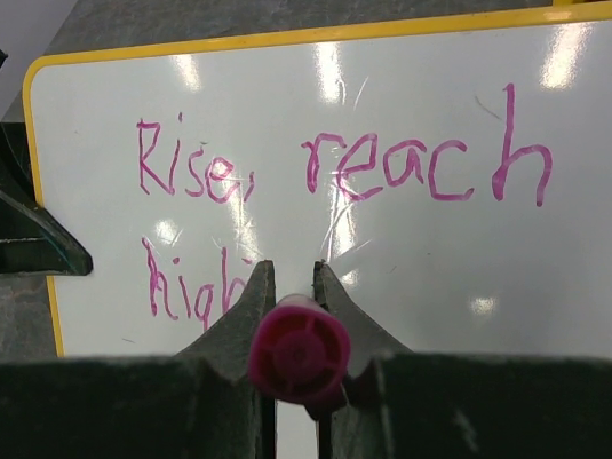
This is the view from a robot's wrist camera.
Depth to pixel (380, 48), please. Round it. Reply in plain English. About 18 cm from the camera.
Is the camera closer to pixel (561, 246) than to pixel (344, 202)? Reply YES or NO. YES
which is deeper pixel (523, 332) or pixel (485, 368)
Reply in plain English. Farther: pixel (523, 332)
